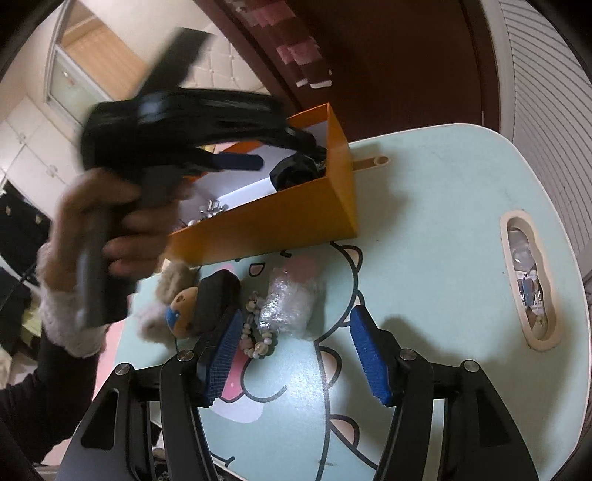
Input: Compute the norm of the vector from pixel (258, 344) to pixel (399, 272). Answer in centimetres. Return JSON.
Output: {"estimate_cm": 11.5}
Input: Please tell me the depth of pixel (370, 342) as seen from the camera. Answer in centimetres. Return JSON.
Output: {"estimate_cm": 8.7}
Input: Determine the distance from pixel (346, 243) to pixel (303, 202). Answer in centimetres. Return JSON.
Output: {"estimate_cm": 5.2}
Input: What is the depth value of pixel (399, 272)? Answer in centimetres. Return JSON.
Output: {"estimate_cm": 14.6}
Input: So how far away from us is pixel (276, 252) in this picture? Answer in centimetres. Return JSON.
Output: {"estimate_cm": 22.6}
Input: What's the camera depth reading for pixel (303, 202)? Answer in centimetres. Return JSON.
Output: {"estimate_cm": 16.5}
